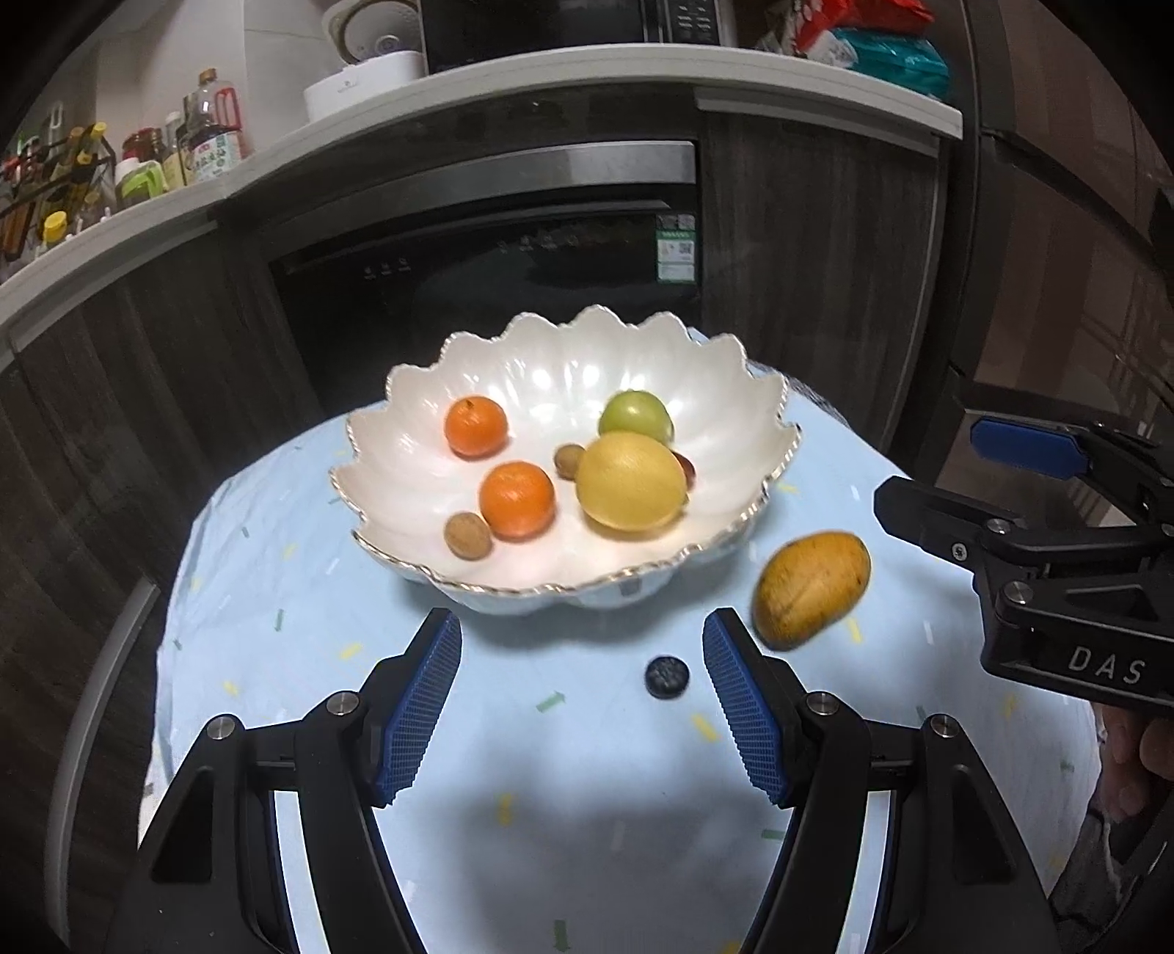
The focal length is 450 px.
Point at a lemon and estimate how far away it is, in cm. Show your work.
Location: (629, 481)
Edges: (579, 465), (685, 500)
Size in pixels = sqrt((685 - 579)^2 + (500 - 465)^2) = 112 px
True size: about 6.1 cm
Depth = focal length * true size / size in pixels = 450 * 6.1 / 112 = 24.5 cm
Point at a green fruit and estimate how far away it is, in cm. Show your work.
Location: (637, 412)
Edges: (604, 410), (671, 420)
Size in pixels = sqrt((671 - 604)^2 + (420 - 410)^2) = 68 px
True size: about 4.5 cm
Depth = focal length * true size / size in pixels = 450 * 4.5 / 68 = 29.8 cm
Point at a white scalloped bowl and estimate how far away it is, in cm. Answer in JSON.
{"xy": [552, 376], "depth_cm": 37.1}
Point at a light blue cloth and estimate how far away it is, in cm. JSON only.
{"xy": [609, 813], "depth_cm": 15.7}
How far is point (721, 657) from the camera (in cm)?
10.3
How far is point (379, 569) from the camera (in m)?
0.267
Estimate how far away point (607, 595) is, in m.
0.178
